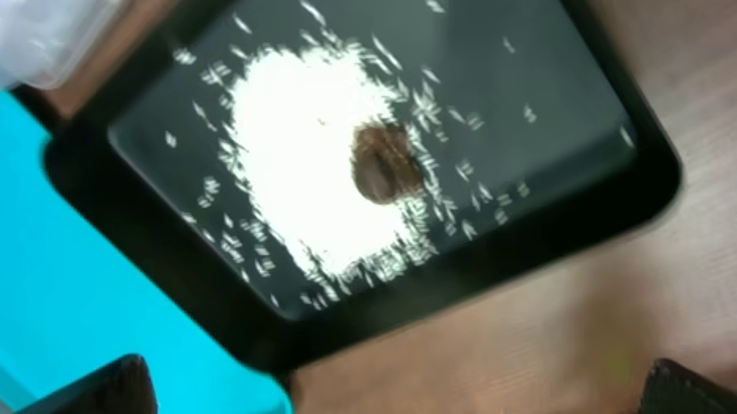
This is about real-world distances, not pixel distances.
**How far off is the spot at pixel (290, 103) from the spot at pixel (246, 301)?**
14.7 centimeters

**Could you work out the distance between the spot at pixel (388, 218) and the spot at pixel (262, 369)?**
13.0 centimeters

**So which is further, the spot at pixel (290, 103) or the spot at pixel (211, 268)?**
the spot at pixel (211, 268)

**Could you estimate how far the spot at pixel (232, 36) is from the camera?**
25.2 centimeters

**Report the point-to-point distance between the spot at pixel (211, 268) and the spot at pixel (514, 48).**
22.9 centimeters

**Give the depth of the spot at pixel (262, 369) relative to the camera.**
32.7 centimeters

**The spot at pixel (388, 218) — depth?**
28.5 centimeters

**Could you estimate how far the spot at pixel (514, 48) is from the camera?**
21.9 centimeters

